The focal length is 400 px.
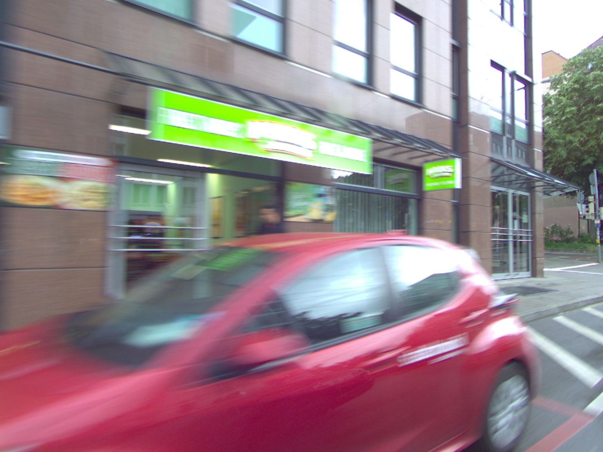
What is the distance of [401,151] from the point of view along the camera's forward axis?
7.93 meters

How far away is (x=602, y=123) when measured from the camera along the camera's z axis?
28.7 metres

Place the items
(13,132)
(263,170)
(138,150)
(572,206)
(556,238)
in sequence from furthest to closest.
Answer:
(572,206)
(556,238)
(138,150)
(263,170)
(13,132)

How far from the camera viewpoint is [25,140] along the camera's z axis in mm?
4615

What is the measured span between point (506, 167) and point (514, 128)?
1.25 m

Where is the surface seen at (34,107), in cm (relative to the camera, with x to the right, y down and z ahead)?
(-299, -128, 466)

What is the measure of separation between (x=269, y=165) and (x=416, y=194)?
3.32 m

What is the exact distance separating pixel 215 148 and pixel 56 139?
178 cm

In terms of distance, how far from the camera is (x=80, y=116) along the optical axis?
16.1 feet

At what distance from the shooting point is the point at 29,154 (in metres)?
4.64

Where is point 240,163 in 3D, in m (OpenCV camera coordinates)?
(-1.27, -1.28, 8.52)

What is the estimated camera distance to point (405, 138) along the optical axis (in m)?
7.23

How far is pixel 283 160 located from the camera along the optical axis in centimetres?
590

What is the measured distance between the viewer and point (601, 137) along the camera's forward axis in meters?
29.2

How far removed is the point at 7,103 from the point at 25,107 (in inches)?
8.0

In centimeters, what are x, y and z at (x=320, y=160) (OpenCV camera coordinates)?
(30, -98, 616)

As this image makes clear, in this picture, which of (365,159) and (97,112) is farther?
(365,159)

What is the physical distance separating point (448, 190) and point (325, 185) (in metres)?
3.60

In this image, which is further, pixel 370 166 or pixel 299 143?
pixel 370 166

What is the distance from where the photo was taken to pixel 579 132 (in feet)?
92.5

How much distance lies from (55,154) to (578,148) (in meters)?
34.4

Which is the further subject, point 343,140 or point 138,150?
point 138,150

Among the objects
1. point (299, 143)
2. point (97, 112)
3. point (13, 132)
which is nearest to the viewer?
point (13, 132)
